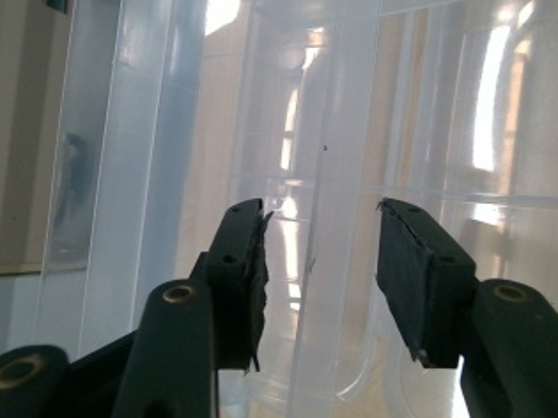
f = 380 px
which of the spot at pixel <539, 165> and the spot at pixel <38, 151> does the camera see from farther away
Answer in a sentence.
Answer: The spot at pixel <38, 151> sits farther back.
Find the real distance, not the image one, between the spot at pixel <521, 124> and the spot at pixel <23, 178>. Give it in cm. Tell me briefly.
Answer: Around 126.1 centimeters, point to point.
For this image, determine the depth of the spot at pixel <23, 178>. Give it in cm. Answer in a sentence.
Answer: The spot at pixel <23, 178> sits about 112.0 centimeters away.
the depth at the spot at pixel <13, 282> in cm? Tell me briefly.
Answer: Estimated at 110.0 centimeters.
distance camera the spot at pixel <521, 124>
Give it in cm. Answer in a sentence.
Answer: I'd say 23.2 centimeters.
